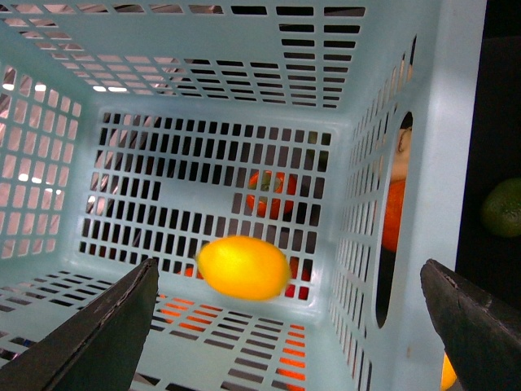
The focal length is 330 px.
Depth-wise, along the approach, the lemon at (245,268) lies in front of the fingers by 0.140 meters.
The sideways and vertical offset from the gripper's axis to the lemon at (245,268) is 0.022 meters left and 0.125 meters down.
